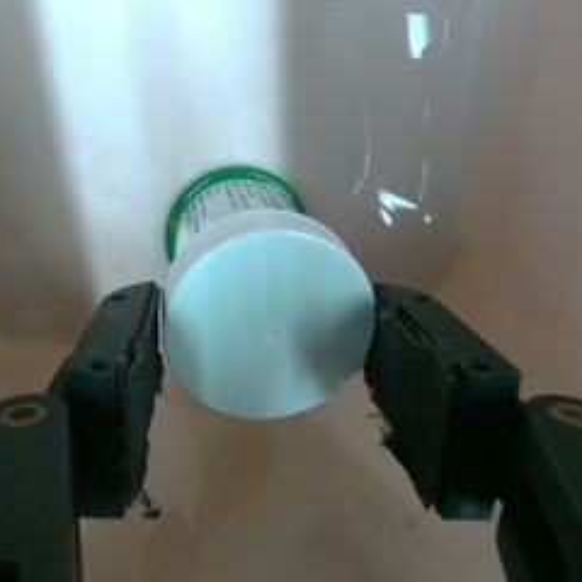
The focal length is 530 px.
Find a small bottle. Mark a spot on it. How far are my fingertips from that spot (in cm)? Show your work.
Where the fingertips would meet: at (258, 330), depth ≈ 11.2 cm
Small bottle: at (270, 301), depth ≈ 8.1 cm
Ahead = object depth − fingertip depth = 8.1 − 11.2 = -3.1 cm
Right of the fingertips ≈ -0.1 cm
Down from the fingertips ≈ -0.7 cm
Distance = √(ahead² + right² + down²) = √((-3.1)² + (-0.1)² + (-0.7)²) = 3.2 cm
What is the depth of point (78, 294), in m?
0.153
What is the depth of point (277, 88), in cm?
13.2
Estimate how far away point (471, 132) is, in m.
0.142
